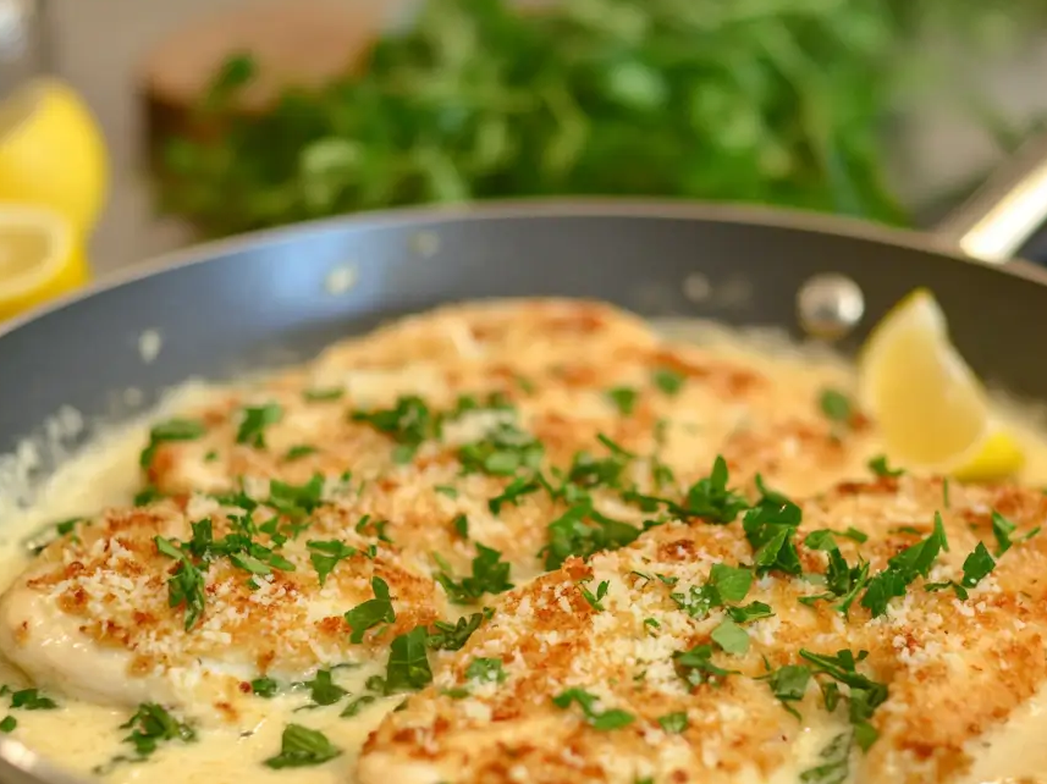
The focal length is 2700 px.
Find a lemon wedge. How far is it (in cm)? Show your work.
Position in the image: (931, 397)
Endpoints: (882, 318), (982, 479)
Size in the image = √((982 - 882)² + (479 - 318)²) = 190 px
True size ≈ 4.5 cm
Distance = focal length × true size / size in the image = 2700 × 4.5 / 190 = 63.9 cm
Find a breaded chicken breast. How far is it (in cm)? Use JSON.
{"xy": [792, 667], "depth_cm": 52.7}
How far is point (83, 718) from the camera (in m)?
0.53
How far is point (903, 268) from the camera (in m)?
0.67
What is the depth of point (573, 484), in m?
0.61
